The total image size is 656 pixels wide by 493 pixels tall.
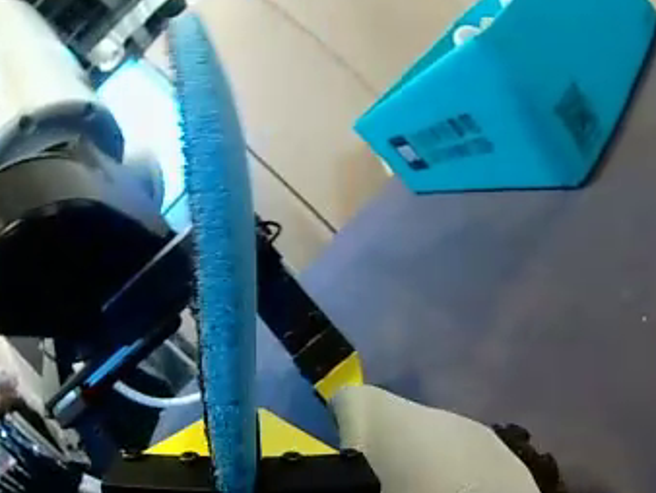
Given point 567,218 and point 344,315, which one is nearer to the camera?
point 567,218

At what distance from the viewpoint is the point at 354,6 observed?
185.0cm

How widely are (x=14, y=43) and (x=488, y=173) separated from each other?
16.25 inches

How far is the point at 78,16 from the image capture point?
4.038m

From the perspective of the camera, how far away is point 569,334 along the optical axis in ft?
0.654

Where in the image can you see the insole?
[224, 270]

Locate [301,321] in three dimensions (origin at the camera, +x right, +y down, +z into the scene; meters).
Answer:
(-0.009, 0.028, 0.151)

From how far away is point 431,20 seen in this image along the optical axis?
1911 millimetres

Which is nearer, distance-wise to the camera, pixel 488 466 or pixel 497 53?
pixel 488 466

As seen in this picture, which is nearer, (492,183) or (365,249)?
(492,183)

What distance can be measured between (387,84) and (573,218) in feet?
6.080

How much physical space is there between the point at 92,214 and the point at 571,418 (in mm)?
218

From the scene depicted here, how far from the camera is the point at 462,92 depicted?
31.6 cm

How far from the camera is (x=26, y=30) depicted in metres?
0.177

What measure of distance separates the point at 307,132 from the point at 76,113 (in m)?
1.837

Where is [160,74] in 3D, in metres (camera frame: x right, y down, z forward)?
(-0.780, -0.853, 1.743)

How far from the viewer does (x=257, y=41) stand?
1.825m

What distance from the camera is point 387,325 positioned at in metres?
0.383
